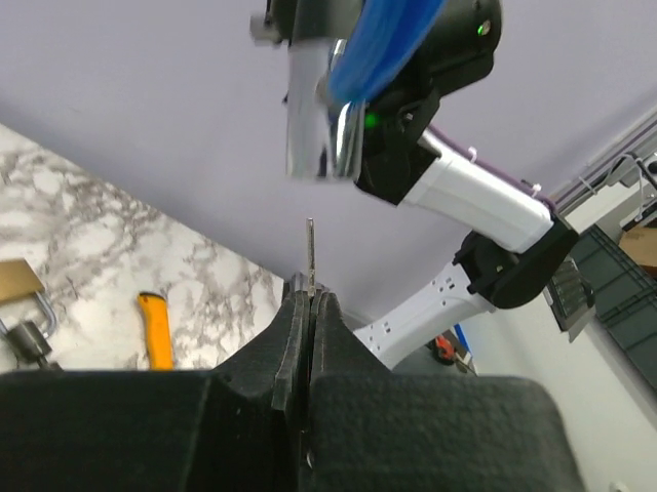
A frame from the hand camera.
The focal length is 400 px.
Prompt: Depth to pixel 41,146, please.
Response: It's roughly 655 mm from the lens.

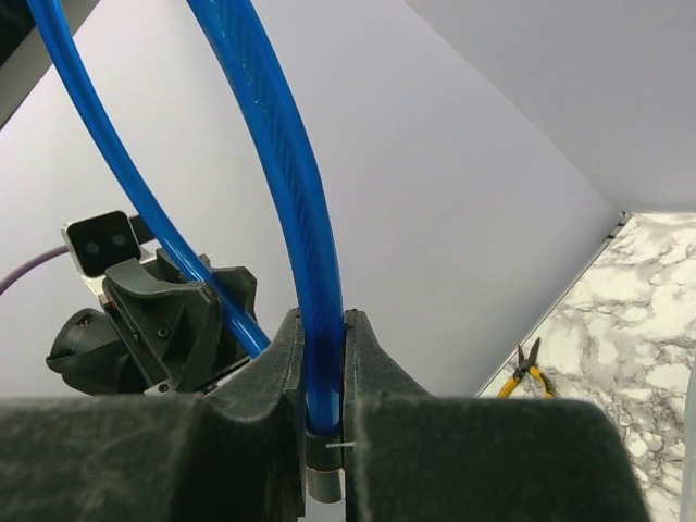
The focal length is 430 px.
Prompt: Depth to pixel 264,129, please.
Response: It's roughly 99 mm from the lens.

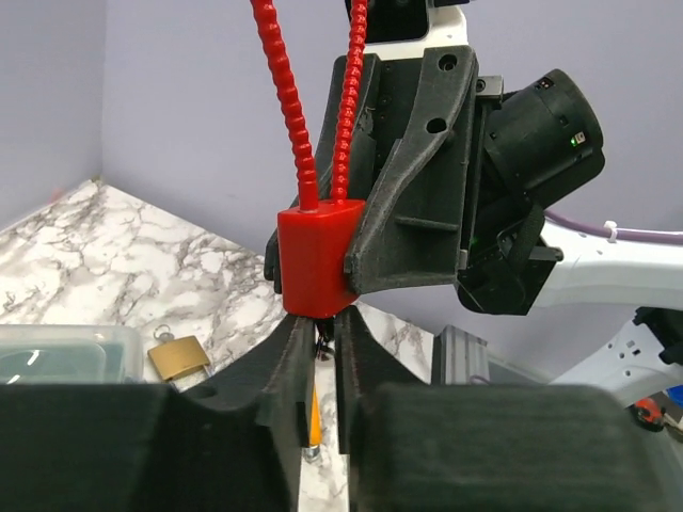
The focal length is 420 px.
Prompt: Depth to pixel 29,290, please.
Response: It's roughly 565 mm from the lens.

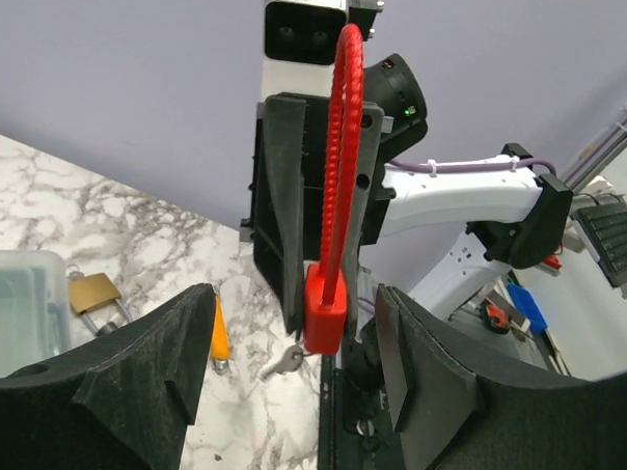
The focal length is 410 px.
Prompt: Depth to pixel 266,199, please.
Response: It's roughly 235 mm from the lens.

